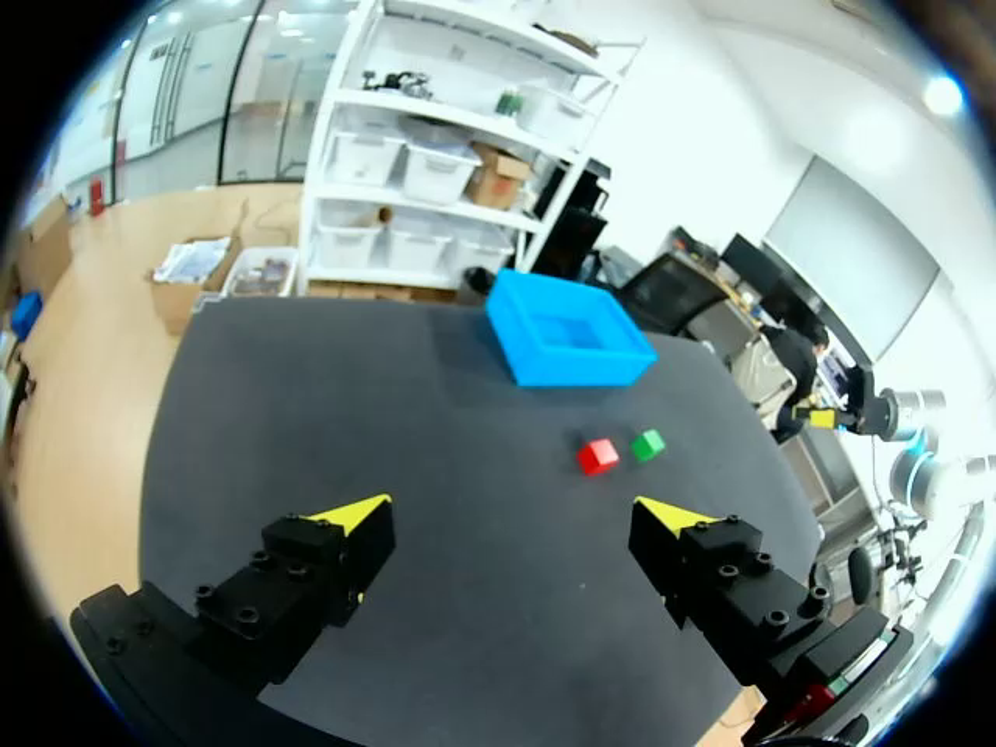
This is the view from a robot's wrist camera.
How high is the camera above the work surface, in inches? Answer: 10.5 inches.
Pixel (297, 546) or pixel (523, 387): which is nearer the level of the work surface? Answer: Pixel (523, 387).
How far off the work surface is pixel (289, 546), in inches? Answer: 6.7 inches.
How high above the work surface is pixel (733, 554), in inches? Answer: 8.8 inches.
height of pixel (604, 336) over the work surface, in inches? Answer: 0.7 inches.
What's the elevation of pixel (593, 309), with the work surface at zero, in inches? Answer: 1.3 inches.
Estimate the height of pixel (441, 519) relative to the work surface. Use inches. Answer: 0.0 inches.
